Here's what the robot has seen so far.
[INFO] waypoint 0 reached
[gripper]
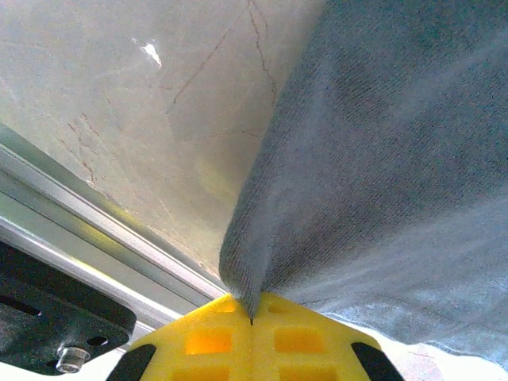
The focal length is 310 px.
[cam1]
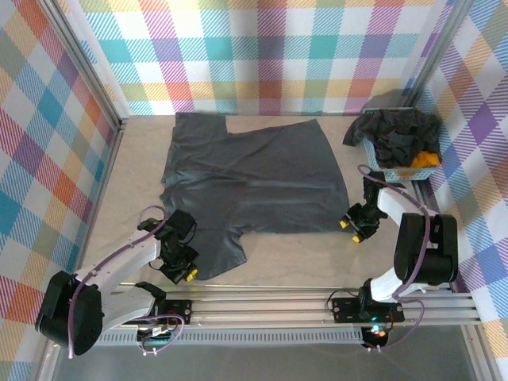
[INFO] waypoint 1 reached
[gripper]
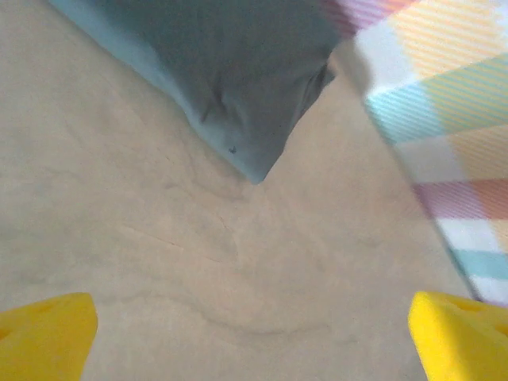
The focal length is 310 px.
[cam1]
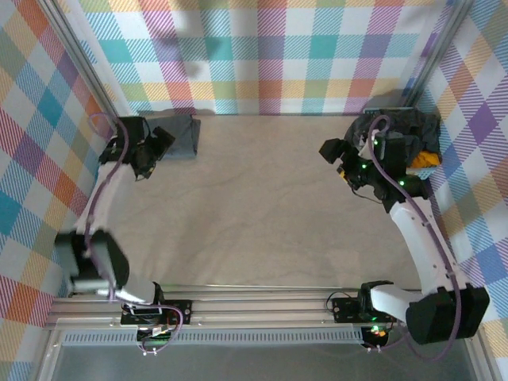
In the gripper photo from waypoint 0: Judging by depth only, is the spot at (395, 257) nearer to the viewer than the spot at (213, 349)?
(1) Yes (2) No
(2) No

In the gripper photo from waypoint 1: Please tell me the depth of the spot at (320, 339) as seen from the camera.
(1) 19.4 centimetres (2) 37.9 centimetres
(2) 37.9 centimetres

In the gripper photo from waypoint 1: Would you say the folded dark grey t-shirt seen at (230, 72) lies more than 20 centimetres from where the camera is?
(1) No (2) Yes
(2) Yes

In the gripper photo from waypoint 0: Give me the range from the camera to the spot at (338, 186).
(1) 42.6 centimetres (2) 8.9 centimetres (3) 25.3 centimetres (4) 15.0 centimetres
(2) 8.9 centimetres

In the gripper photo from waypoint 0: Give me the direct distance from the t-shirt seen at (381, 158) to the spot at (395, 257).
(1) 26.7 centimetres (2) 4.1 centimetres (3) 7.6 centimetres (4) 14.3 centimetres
(2) 4.1 centimetres

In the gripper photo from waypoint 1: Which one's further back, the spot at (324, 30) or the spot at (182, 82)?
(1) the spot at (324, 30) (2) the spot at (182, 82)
(1) the spot at (324, 30)

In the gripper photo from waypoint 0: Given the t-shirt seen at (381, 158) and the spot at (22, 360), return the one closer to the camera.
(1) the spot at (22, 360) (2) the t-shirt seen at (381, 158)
(2) the t-shirt seen at (381, 158)

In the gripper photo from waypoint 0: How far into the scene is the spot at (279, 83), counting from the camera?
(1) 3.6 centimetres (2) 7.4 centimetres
(2) 7.4 centimetres

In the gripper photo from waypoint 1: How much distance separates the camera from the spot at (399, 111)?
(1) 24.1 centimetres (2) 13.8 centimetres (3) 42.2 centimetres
(3) 42.2 centimetres

